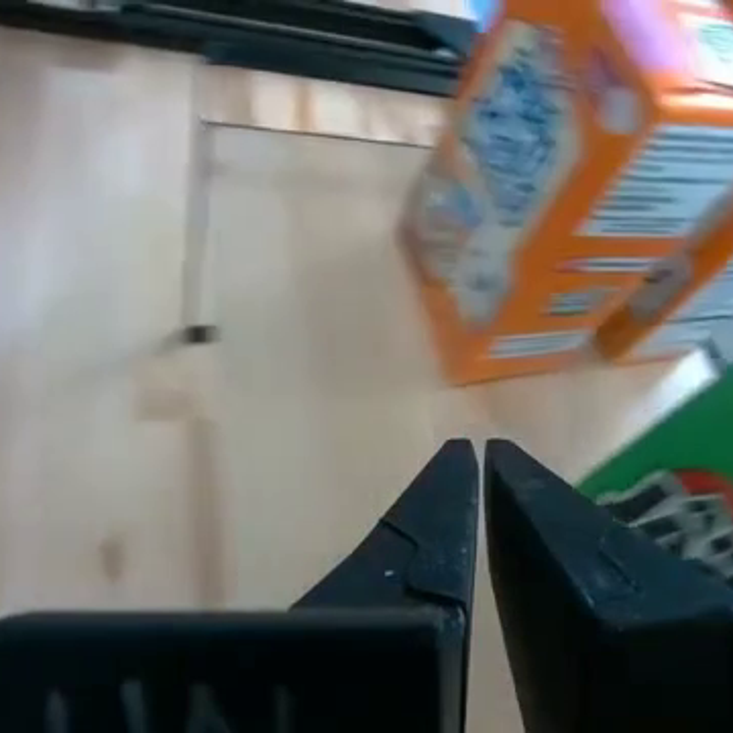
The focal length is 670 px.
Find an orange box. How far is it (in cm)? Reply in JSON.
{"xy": [622, 113], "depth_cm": 14.2}
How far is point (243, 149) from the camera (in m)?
0.254
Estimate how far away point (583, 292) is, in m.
0.190
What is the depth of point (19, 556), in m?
0.286
